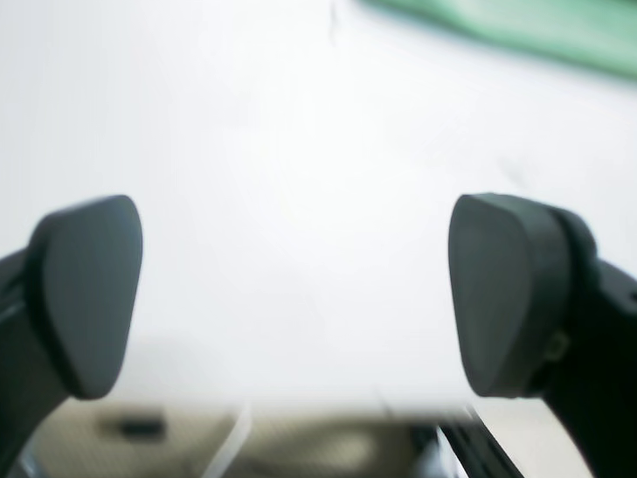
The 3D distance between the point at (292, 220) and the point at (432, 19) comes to 13.9 centimeters.
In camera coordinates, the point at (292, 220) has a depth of 21.0 centimeters.
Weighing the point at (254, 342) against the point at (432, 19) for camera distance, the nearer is the point at (254, 342).
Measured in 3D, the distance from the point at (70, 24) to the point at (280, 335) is 21.3 centimeters.
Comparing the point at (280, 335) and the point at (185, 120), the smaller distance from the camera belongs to the point at (280, 335).
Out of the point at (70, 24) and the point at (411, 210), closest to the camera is the point at (411, 210).
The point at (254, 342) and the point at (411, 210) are 8.8 centimeters apart.
